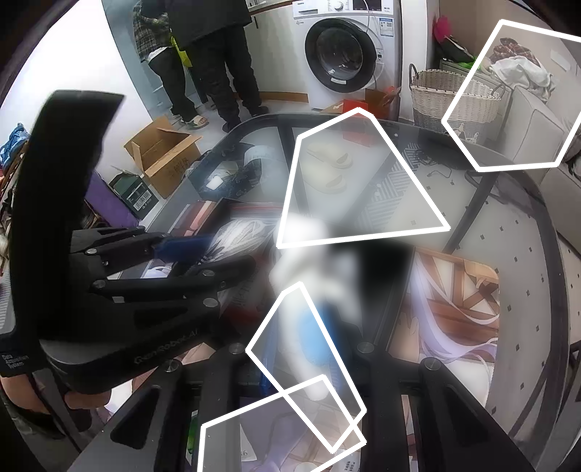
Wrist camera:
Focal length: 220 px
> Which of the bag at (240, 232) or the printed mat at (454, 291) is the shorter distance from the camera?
The bag.
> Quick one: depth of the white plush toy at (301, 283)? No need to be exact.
5 inches.
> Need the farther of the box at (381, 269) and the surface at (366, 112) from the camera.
The surface at (366, 112).
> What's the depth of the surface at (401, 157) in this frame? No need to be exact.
14 inches.
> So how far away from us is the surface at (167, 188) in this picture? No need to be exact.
41 inches.
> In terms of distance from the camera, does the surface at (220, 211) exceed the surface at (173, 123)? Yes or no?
No.
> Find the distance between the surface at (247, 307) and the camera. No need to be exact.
7 inches.
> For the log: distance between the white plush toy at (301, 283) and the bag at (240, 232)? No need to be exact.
3 inches.
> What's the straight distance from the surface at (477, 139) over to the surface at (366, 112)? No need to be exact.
21 inches.
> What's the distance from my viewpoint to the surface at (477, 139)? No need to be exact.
26 inches.
